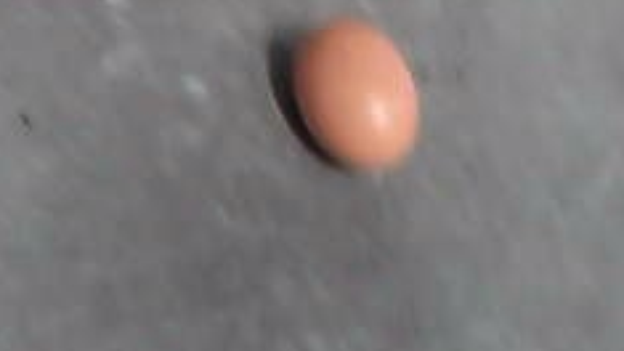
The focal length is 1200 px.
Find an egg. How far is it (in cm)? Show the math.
Location: (359, 91)
Endpoints: (322, 26), (392, 166)
Size in the image = √((392 - 322)² + (166 - 26)²) = 157 px
Actual size ≈ 5.9 cm
Depth = focal length · actual size / size in the image = 1200 · 5.9 / 157 = 45.1 cm
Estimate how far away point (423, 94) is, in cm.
50.8
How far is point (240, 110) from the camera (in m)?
0.444
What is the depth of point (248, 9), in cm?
47.4
